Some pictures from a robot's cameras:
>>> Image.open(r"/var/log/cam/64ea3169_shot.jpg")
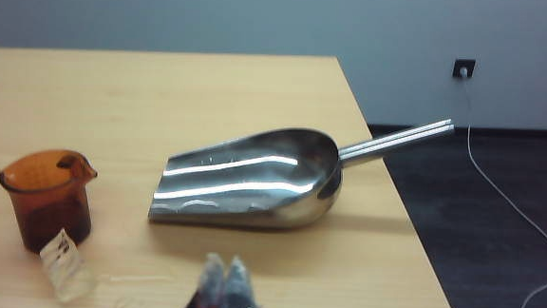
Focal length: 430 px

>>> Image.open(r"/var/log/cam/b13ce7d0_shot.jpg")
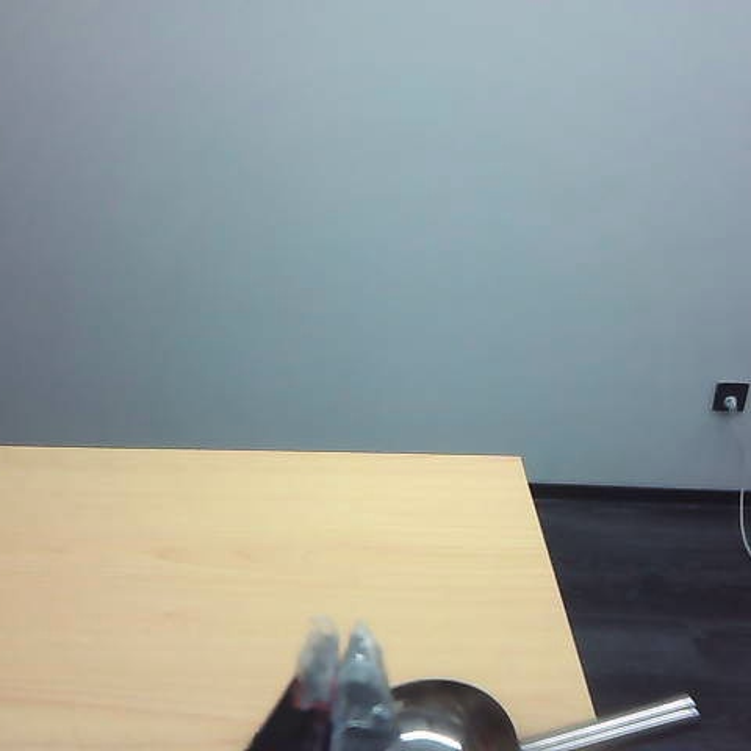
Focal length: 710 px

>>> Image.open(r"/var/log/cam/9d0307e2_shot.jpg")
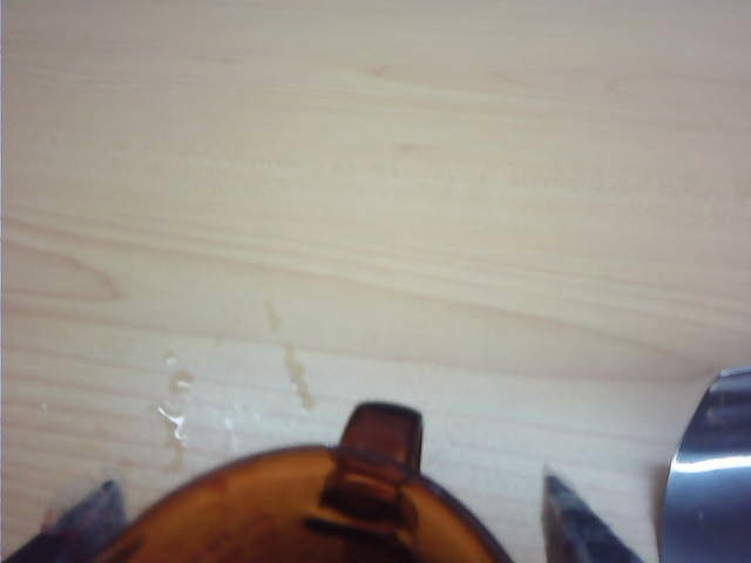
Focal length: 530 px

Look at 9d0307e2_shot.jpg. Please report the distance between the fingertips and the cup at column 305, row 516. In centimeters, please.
1.6 cm.
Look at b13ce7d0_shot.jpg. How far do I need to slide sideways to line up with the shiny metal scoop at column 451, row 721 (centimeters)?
3.0 cm to the right.
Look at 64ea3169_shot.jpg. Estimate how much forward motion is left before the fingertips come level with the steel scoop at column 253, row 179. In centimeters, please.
23.7 cm.
